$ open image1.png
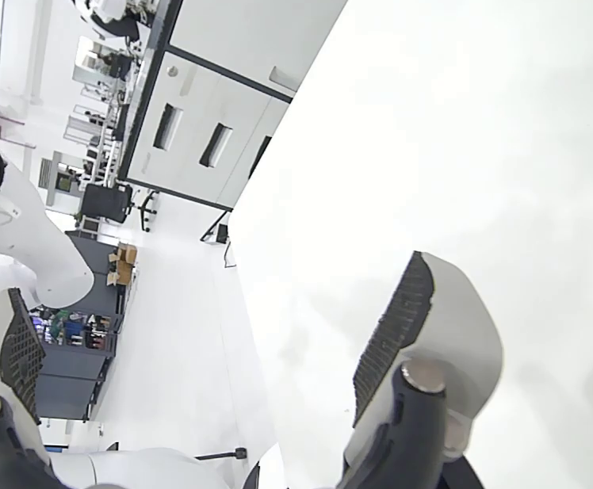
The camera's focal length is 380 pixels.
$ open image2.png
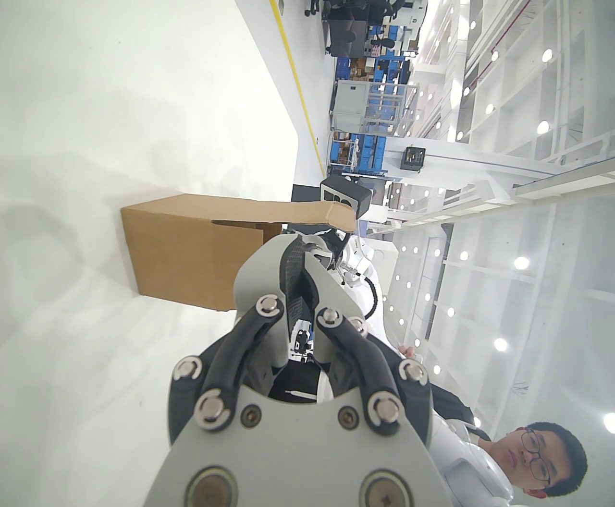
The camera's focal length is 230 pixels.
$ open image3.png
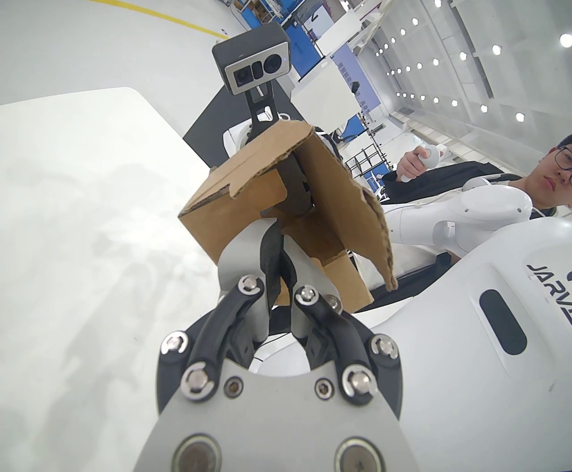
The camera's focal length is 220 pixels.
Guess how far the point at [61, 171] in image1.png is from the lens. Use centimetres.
550.2cm.
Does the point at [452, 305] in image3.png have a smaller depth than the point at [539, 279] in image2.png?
Yes.
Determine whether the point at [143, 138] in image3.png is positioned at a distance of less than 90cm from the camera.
Yes.
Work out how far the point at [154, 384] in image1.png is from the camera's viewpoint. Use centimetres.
285.3cm.
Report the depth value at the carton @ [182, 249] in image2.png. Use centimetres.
17.7cm.
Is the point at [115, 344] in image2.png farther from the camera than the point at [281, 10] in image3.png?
No.
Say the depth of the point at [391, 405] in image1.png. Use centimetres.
7.6cm.
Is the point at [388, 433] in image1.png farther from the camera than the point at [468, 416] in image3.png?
No.
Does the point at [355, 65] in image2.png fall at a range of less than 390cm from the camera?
No.
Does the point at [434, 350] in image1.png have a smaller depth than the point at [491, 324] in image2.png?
Yes.
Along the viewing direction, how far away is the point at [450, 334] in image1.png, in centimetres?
8.5cm.
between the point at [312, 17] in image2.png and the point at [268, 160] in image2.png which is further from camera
The point at [312, 17] in image2.png.
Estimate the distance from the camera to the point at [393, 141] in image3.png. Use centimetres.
622.6cm.
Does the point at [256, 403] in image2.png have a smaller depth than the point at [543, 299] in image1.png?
Yes.
